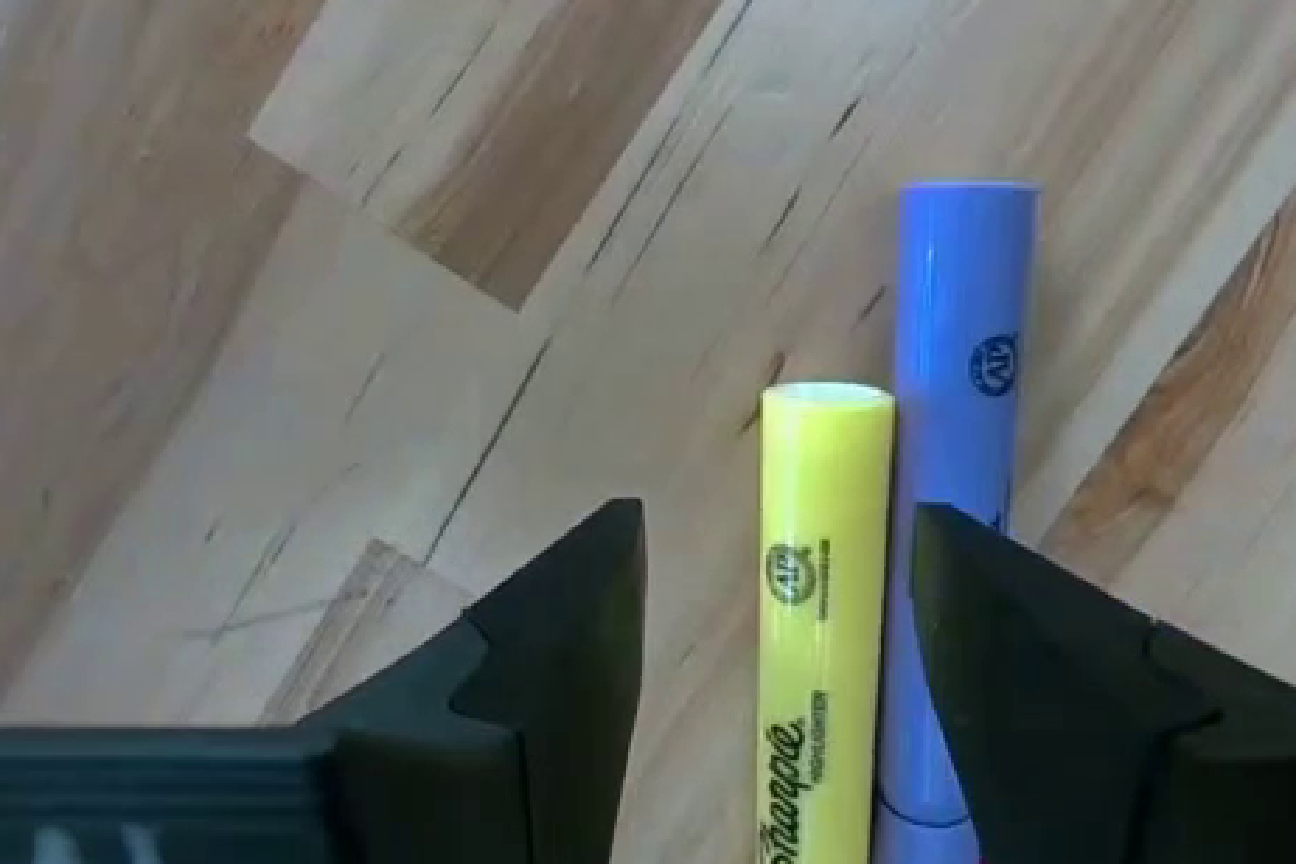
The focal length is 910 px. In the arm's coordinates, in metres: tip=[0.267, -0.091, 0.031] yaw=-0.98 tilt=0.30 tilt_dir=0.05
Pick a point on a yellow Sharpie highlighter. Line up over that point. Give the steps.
Yellow Sharpie highlighter: at (823, 638)
Where the gripper would land: (766, 521)
Offset right in the picture ~ 0.007 m
Offset up in the picture ~ -0.016 m
Picture right, in the arm's axes = (cos(yaw), sin(yaw)) = (cos(-0.98), sin(-0.98)) = (0.557, -0.830)
Picture up, in the arm's axes = (-sin(yaw), cos(yaw)) = (0.830, 0.557)
Move = offset right * picture right + offset up * picture up = 0.007 * (0.557, -0.830) + (-0.016) * (0.830, 0.557) = (-0.009, -0.015) m
Target = tip + move = (0.267, -0.091) + (-0.009, -0.015) = (0.258, -0.106) m
Length of the move = sqrt((-0.009)**2 + (-0.015)**2) = 0.017 m
Already lined up (within 0.02 m)? 0.017 < 0.02, so yes
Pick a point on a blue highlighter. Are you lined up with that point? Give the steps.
Blue highlighter: at (963, 413)
Where the gripper would land: (766, 521)
Offset right in the picture ~ 0.026 m
Offset up in the picture ~ 0.015 m
Picture right, in the arm's axes = (cos(yaw), sin(yaw)) = (cos(-0.98), sin(-0.98)) = (0.557, -0.830)
Picture up, in the arm's axes = (-sin(yaw), cos(yaw)) = (0.830, 0.557)
Move = offset right * picture right + offset up * picture up = 0.026 * (0.557, -0.830) + 0.015 * (0.830, 0.557) = (0.027, -0.013) m
Target = tip + move = (0.267, -0.091) + (0.027, -0.013) = (0.294, -0.104) m
Length of the move = sqrt(0.027**2 + (-0.013)**2) = 0.030 m
Lined up (within 0.02 m)? 0.030 >= 0.02, so no
